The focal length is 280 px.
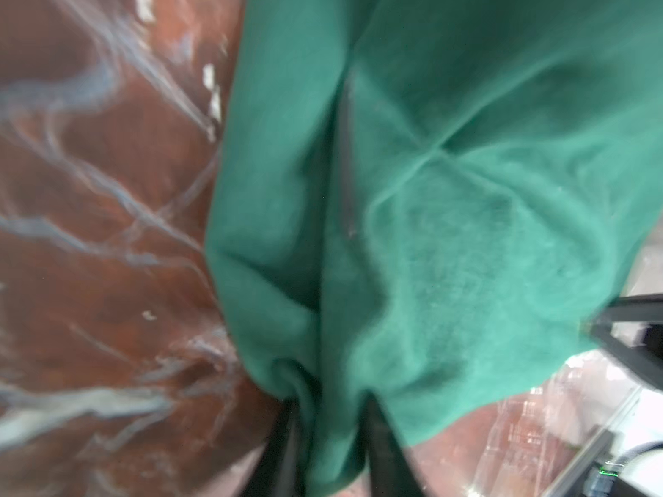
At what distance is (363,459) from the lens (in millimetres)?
90

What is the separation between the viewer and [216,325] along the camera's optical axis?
7.8cm

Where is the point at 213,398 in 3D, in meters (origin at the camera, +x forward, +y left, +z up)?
(0.081, 0.033, -0.040)

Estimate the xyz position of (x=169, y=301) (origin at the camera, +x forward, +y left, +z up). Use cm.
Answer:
(7.0, 4.0, -1.2)

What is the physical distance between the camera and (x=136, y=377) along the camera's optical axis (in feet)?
0.228

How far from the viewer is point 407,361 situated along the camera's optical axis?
0.333 feet

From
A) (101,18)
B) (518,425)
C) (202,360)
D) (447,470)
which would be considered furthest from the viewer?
(518,425)

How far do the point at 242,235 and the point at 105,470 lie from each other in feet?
0.206

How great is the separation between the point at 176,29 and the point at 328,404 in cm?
9.8

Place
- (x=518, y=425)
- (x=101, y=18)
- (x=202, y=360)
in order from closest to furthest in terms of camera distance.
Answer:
(x=101, y=18) < (x=202, y=360) < (x=518, y=425)

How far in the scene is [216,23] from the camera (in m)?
0.064

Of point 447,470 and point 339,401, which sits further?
point 447,470

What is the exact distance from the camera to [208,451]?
8.3 cm

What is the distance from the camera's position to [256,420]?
9.0 cm

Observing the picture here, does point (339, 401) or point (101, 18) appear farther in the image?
point (339, 401)

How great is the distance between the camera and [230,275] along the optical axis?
0.076m

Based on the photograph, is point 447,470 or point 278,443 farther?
point 447,470

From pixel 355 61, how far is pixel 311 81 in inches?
0.46

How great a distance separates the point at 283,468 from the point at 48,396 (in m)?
0.053

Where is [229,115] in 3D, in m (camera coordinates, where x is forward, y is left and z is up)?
(0.068, 0.024, 0.030)

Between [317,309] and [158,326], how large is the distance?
0.043 m

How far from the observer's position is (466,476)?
178 millimetres

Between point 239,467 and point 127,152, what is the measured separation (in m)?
0.089
